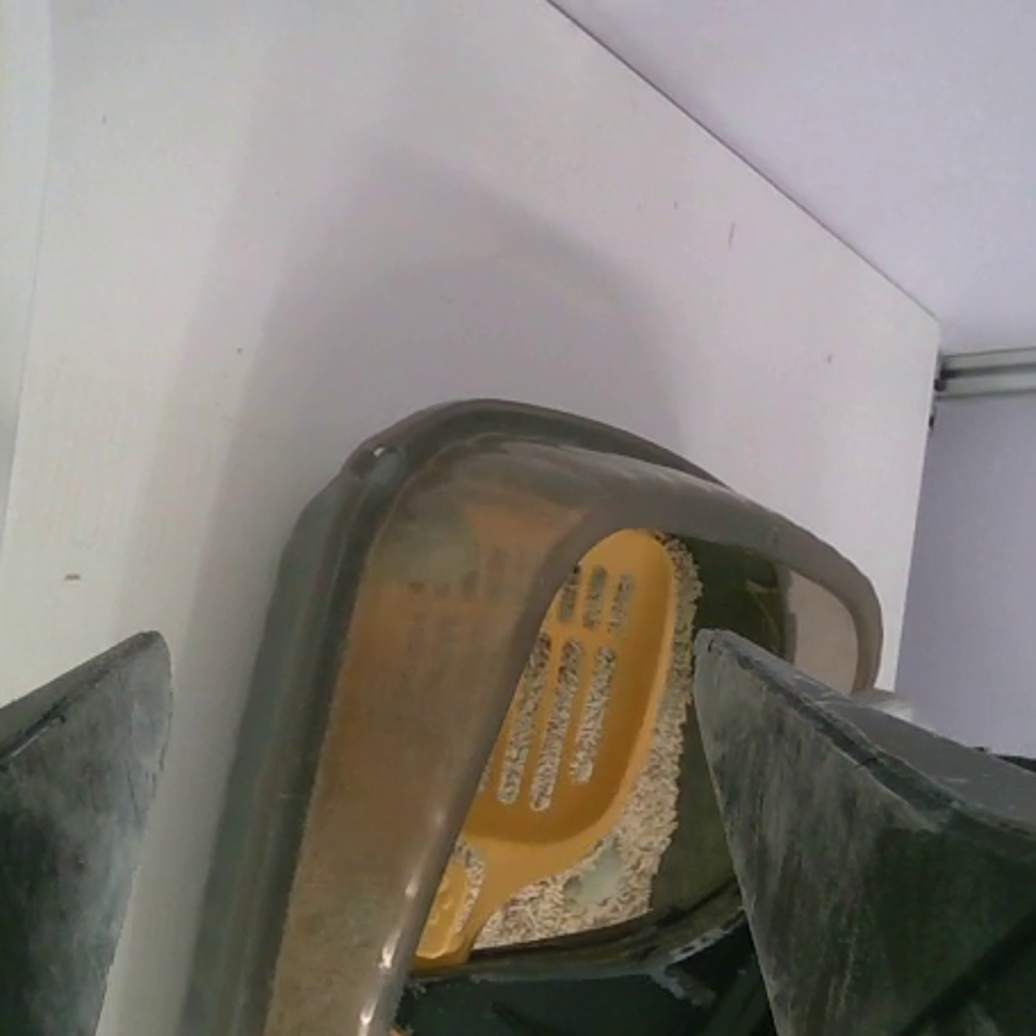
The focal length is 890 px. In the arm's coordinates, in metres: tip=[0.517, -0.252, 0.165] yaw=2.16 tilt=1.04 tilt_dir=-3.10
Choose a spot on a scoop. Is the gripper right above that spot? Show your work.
Scoop: pixel (584, 684)
Going straight down, the gripper lands at: (104, 596)
Gap right in the image ≈ 0.192 m
Gap up in the image ≈ -0.050 m
Image right, in the arm's axes = (cos(yaw), sin(yaw)) = (cos(2.16), sin(2.16)) = (-0.556, 0.831)
Image up, in the arm's axes = (-sin(yaw), cos(yaw)) = (-0.831, -0.556)
Move = gap right × image right + gap up × image up = 0.192 × (-0.556, 0.831) + (-0.050) × (-0.831, -0.556) = (-0.065, 0.187) m
Target = tip + move = (0.517, -0.252) + (-0.065, 0.187) = (0.452, -0.065) m
Length of the move = √((-0.065)² + 0.187²) = 0.198 m
Lined up (within 0.02 m)? 0.198 ≥ 0.02, so no
